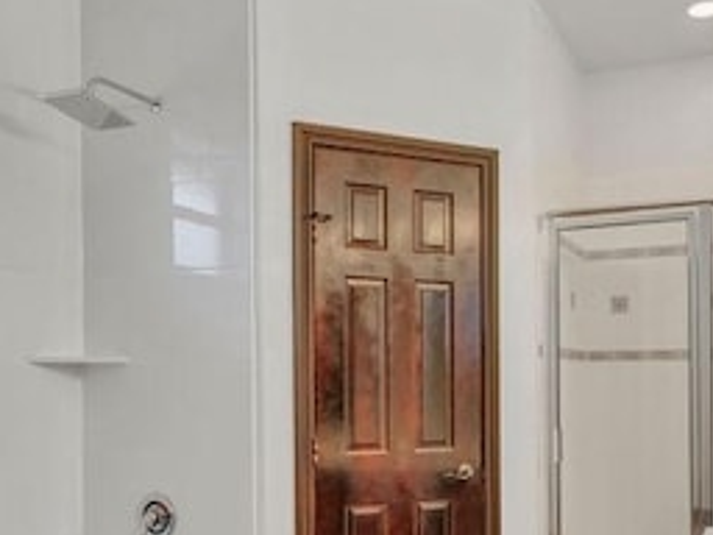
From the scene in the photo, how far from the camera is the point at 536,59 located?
3088 mm

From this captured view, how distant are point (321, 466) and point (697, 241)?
5.29 ft

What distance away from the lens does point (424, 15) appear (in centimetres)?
290

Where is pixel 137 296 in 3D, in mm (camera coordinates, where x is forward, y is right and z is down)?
(2852, -730, 118)

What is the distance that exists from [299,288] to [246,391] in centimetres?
37

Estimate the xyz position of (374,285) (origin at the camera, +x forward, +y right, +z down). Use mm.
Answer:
(2719, 73, 71)

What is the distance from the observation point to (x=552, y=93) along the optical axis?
3284mm

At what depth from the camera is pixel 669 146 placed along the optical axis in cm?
356

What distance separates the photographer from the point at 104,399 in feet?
9.43

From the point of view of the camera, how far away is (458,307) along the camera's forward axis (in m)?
2.78

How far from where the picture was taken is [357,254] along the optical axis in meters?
2.71

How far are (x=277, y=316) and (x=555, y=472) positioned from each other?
1.21 m

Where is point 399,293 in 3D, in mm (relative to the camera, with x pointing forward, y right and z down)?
(2739, 159, 100)

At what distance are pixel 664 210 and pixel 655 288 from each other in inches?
12.4

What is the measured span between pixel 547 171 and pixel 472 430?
1.10 meters

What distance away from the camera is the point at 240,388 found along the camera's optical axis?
102 inches

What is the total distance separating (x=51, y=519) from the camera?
2.78 m

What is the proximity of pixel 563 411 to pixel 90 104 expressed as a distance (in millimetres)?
1910
